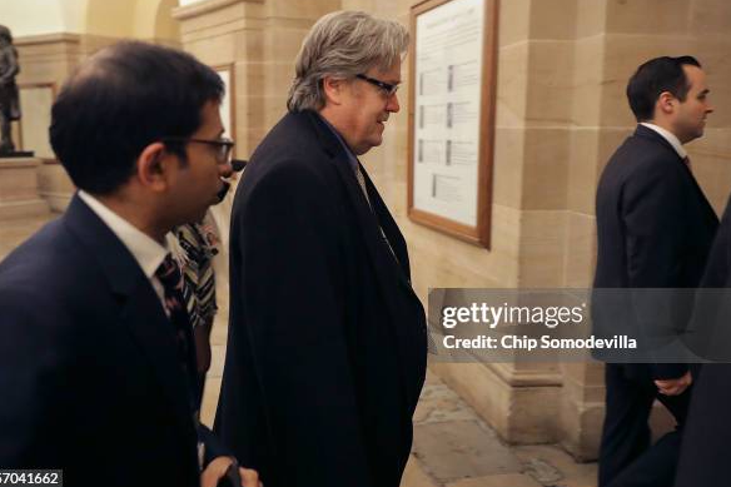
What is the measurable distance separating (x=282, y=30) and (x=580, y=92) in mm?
3564

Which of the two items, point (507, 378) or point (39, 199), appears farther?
point (39, 199)

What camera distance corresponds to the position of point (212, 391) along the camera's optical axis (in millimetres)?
3994

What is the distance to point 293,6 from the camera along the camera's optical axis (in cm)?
580

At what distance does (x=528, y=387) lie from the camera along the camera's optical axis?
3.16 metres

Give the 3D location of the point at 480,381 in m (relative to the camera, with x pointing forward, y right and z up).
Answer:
(3.49, 0.60, -0.72)

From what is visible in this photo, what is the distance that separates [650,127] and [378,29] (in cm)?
120

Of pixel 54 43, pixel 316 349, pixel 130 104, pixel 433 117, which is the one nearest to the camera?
pixel 130 104

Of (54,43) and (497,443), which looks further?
(54,43)

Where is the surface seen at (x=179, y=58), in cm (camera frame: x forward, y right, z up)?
(103, -29, 29)

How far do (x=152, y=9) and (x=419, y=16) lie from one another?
824 cm

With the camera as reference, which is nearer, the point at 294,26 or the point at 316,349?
the point at 316,349

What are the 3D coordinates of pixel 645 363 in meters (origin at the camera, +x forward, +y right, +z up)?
(2.33, 0.97, -0.42)

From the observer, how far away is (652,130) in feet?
7.57

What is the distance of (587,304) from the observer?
295 centimetres

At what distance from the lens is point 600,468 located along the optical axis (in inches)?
101

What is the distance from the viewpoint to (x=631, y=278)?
7.41 feet

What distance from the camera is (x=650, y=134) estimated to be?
2.30m

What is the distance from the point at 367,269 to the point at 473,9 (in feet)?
7.21

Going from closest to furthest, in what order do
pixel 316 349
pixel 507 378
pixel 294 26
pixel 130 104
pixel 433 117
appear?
pixel 130 104 → pixel 316 349 → pixel 507 378 → pixel 433 117 → pixel 294 26

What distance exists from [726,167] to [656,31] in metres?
0.63

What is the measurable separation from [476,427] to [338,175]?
2253 millimetres

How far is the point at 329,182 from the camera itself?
1.47 metres
